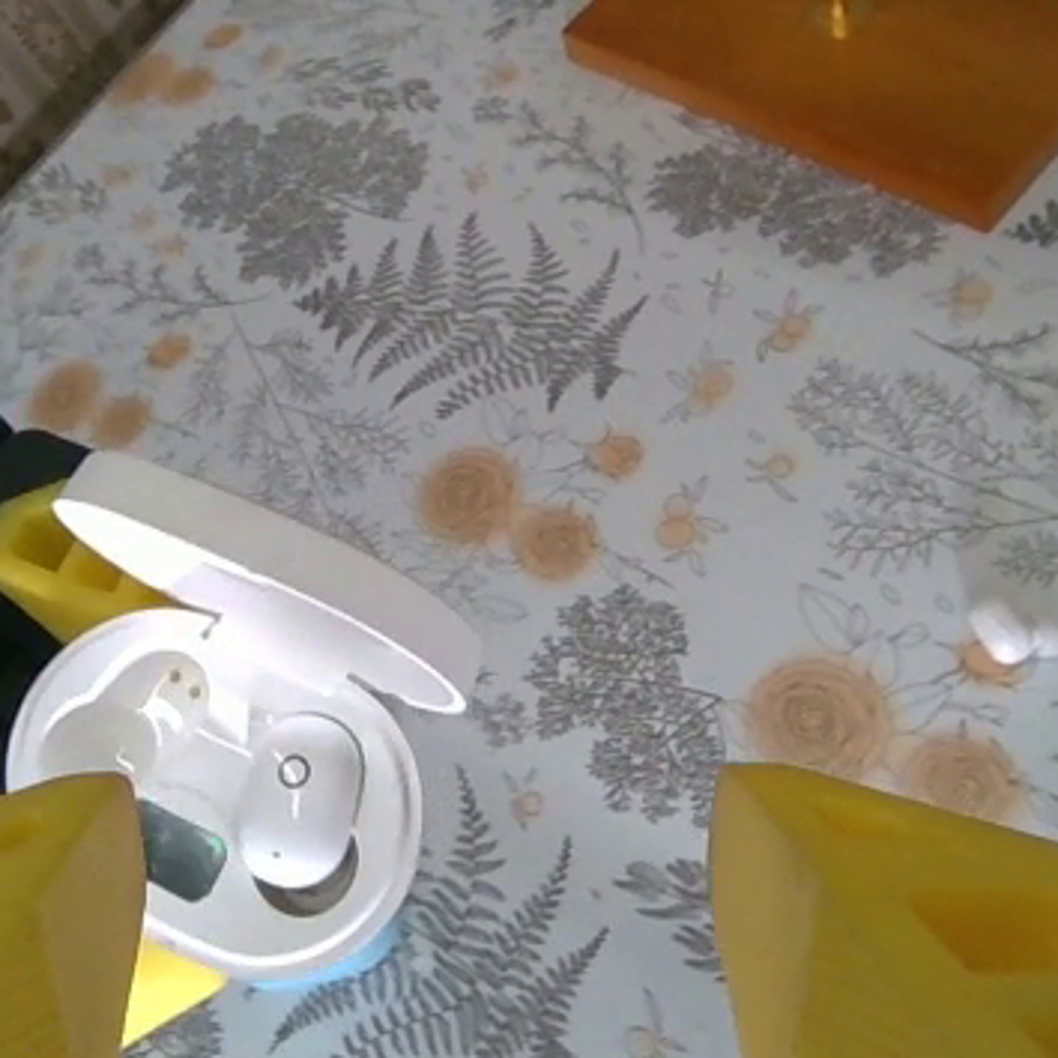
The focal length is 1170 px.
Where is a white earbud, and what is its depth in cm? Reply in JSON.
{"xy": [300, 802], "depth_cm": 14.6}
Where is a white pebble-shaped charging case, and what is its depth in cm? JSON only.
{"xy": [288, 593], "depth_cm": 14.4}
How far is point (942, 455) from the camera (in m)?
0.382
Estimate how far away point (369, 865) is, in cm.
14.7
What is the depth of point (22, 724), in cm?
16.2
